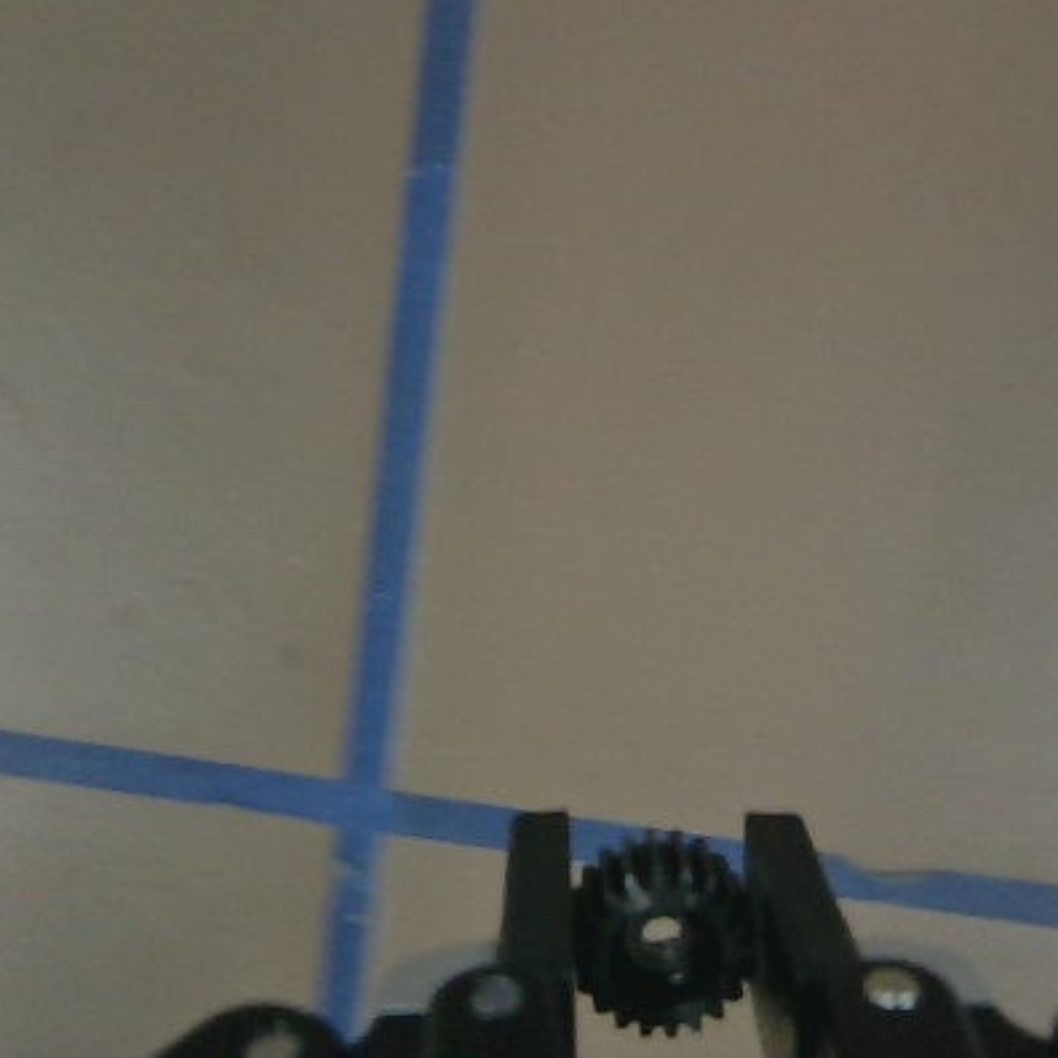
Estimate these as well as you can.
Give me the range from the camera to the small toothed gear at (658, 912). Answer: 13.3 centimetres, roughly.
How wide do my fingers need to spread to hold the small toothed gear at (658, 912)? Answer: About 1.8 centimetres, judging by the image.
